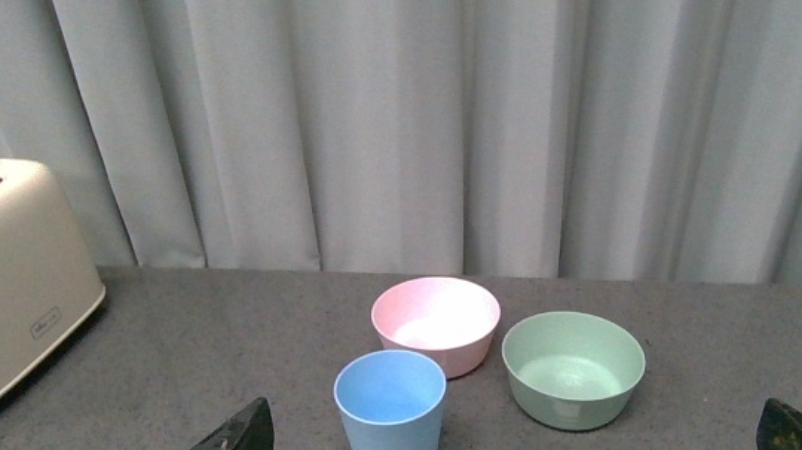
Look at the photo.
For alignment with the cup at pixel (x=389, y=392), the direction of travel is left.
In the pointing direction, the distance still to close between the jaws and the cup at pixel (x=389, y=392) is 273 mm.
